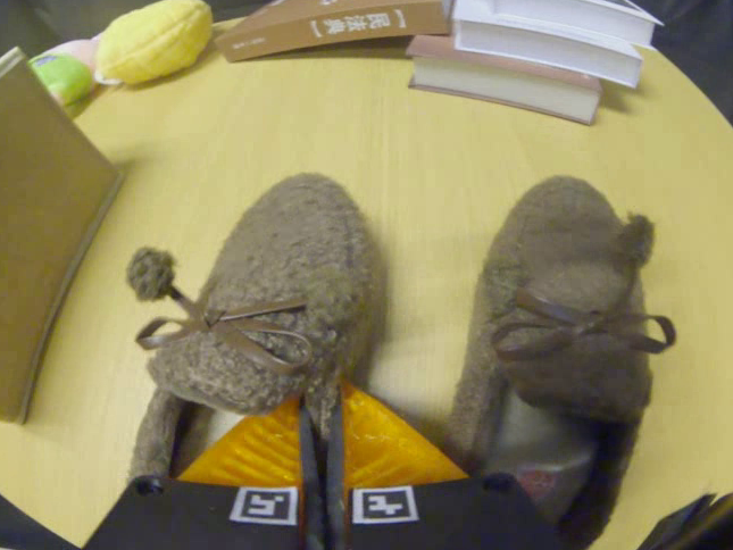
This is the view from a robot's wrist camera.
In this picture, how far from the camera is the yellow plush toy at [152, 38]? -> 0.290 m
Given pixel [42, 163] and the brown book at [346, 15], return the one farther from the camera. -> the brown book at [346, 15]
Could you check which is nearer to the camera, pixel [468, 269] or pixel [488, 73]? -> pixel [468, 269]
